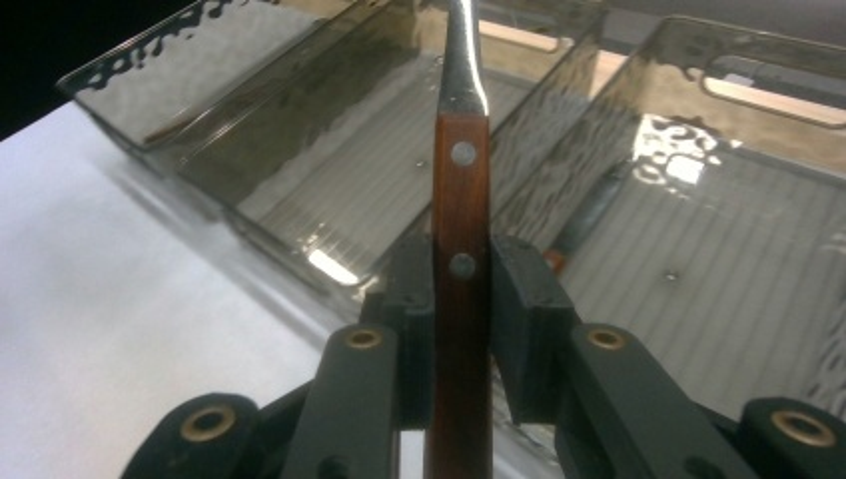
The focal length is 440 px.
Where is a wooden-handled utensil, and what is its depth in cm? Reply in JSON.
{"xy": [461, 250], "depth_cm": 8.6}
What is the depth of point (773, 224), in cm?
26.1
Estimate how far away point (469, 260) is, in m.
0.086
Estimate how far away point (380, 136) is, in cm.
35.7
